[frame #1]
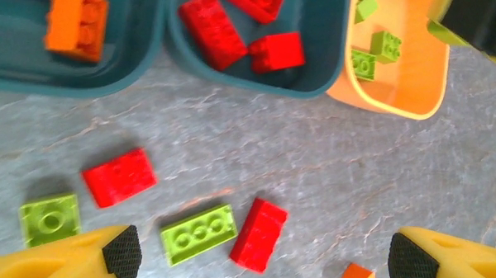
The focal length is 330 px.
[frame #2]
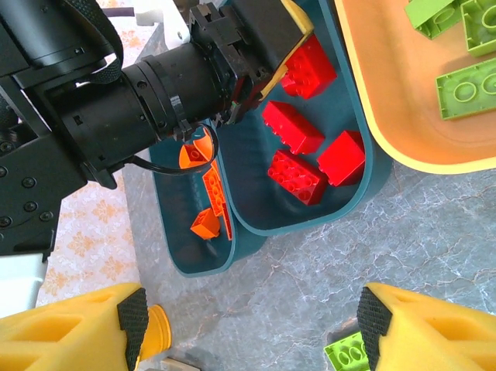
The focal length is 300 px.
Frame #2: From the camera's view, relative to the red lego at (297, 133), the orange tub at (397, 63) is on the right.
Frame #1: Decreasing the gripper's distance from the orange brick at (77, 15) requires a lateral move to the left.
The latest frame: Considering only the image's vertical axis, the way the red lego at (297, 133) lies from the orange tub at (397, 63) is down.
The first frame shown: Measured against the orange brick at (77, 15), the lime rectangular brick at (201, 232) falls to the right in the image.
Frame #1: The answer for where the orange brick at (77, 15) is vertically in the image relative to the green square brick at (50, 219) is up.
